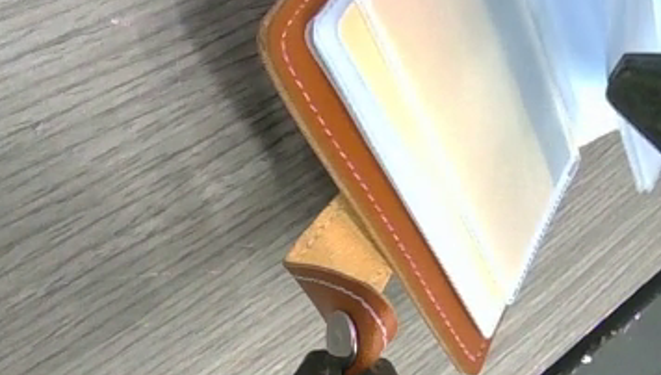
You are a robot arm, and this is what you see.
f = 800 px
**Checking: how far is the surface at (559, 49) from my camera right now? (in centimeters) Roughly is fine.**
21 cm

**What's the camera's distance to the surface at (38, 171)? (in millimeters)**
146 mm

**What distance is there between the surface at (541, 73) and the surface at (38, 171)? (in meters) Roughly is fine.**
0.13 m

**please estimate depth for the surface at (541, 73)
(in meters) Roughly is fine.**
0.21 m

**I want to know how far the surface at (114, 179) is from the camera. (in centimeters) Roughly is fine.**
16 cm

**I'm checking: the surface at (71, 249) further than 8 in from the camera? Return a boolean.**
False

